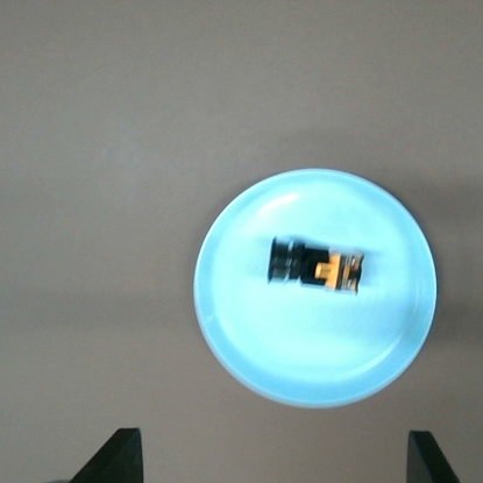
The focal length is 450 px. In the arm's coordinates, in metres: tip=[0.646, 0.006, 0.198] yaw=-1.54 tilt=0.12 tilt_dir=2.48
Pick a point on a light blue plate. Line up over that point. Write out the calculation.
Light blue plate: at (305, 346)
Spot straight below the gripper: (308, 317)
Gap right in the picture ≈ -0.003 m
Gap up in the picture ≈ -0.024 m
Picture right, in the arm's axes = (cos(yaw), sin(yaw)) = (cos(-1.54), sin(-1.54)) = (0.031, -1.000)
Picture up, in the arm's axes = (-sin(yaw), cos(yaw)) = (1.000, 0.031)
Move = gap right · picture right + gap up · picture up = -0.003 · (0.031, -1.000) + (-0.024) · (1.000, 0.031) = (-0.024, 0.002) m
New position = tip + move = (0.646, 0.006) + (-0.024, 0.002) = (0.622, 0.008) m
Length of the move = √((-0.024)² + 0.002²) = 0.024 m
Lined up before moving (within 0.02 m)? 0.024 ≥ 0.02, so no
